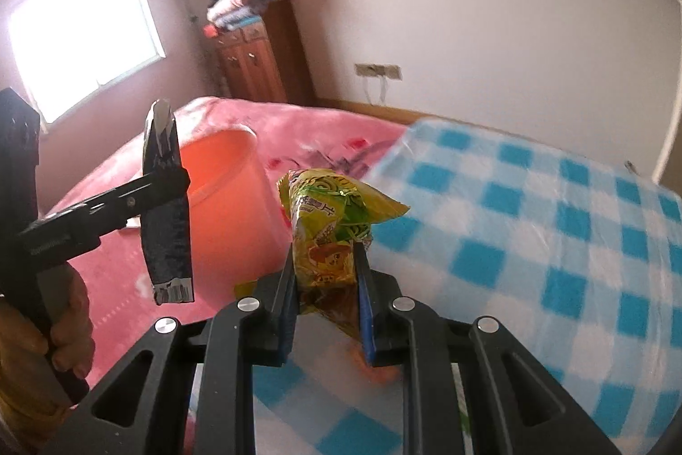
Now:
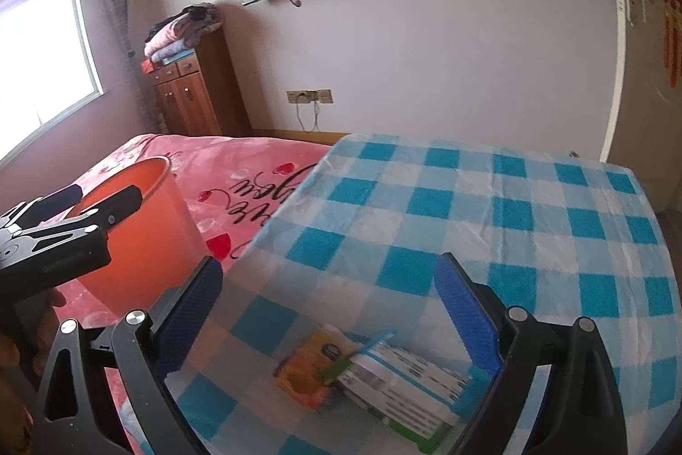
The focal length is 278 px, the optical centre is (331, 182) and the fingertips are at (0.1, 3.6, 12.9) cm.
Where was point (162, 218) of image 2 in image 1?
[244, 190]
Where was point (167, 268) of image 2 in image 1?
[246, 239]
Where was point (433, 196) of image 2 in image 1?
[504, 192]
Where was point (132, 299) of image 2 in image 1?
[210, 271]
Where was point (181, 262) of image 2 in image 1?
[259, 234]
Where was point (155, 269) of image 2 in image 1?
[234, 240]
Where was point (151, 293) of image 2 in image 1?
[230, 265]
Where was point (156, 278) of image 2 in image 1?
[234, 249]
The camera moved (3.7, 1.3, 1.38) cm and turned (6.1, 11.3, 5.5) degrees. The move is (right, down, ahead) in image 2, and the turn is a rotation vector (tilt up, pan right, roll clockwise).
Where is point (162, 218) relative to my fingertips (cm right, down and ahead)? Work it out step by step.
Same point in image 1: (244, 190)
Lens distortion: too large to triangulate
Depth by eye ≈ 25.7 cm
Right of the camera ≈ -18.2 cm
Down from the camera ≈ 3.9 cm
Offset = (right, down, depth) - fingertips = (-18.2, 3.9, 25.7) - (0.1, 3.6, 12.9) = (-18.3, 0.3, 12.8) cm
Between the fingers? no
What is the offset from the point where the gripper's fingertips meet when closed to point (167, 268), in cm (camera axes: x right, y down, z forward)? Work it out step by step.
Same point in image 1: (246, 239)
Lens distortion: too large to triangulate
Depth by eye ≈ 26.4 cm
Right of the camera ≈ -18.5 cm
Down from the camera ≈ 9.7 cm
Offset = (right, down, depth) - fingertips = (-18.5, 9.7, 26.4) - (0.1, 3.6, 12.9) = (-18.6, 6.1, 13.5) cm
Between the fingers? no
